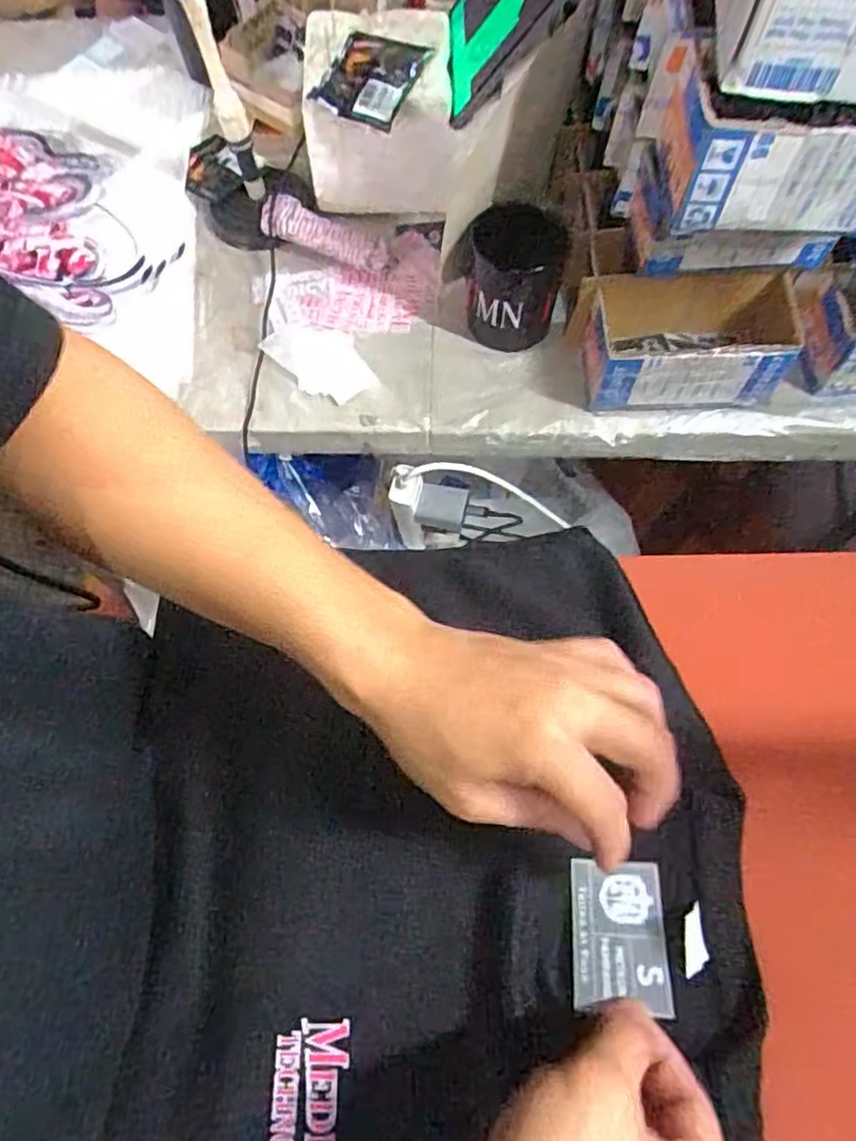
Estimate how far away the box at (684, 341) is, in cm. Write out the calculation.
Edges: (566, 339), (800, 333)
Physical size ≈ 20.0 cm
Size in pixels = √((800 - 566)² + (339 - 333)²) = 234 px
Focal length ≈ 670 px
Depth = focal length · physical size / size in pixels = 670 · 20.0 / 234 = 57.3 cm
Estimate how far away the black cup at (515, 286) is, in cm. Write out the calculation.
Edges: (507, 201), (507, 352)
Physical size ≈ 13.7 cm
Size in pixels = 352 - 201 = 151 px
Depth = focal length · physical size / size in pixels = 670 · 13.7 / 151 = 60.8 cm
